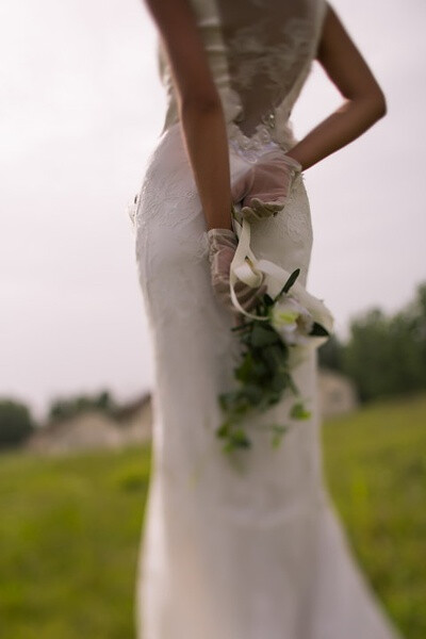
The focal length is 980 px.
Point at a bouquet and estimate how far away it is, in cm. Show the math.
Location: (267, 343)
Edges: (246, 217), (248, 447)
Apparent size = sqrt((248 - 246)^2 + (447 - 217)^2) = 230 px
Physical size: about 46.4 cm
Distance from the camera = focal length * physical size / apparent size = 980 * 46.4 / 230 = 197.7 cm
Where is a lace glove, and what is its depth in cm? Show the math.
Location: (223, 268)
Edges: (212, 229), (246, 310)
Apparent size = sqrt((246 - 212)^2 + (310 - 229)^2) = 88 px
Physical size: about 17.6 cm
Distance from the camera = focal length * physical size / apparent size = 980 * 17.6 / 88 = 196.0 cm
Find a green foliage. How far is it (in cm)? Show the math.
Location: (259, 377)
Edges: (244, 447), (297, 268)
Apparent size = sqrt((297 - 244)^2 + (447 - 268)^2) = 187 px
Physical size: about 40.3 cm
Distance from the camera = focal length * physical size / apparent size = 980 * 40.3 / 187 = 211.2 cm
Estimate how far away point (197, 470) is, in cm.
227.5
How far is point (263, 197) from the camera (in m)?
1.980
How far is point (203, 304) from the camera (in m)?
2.133
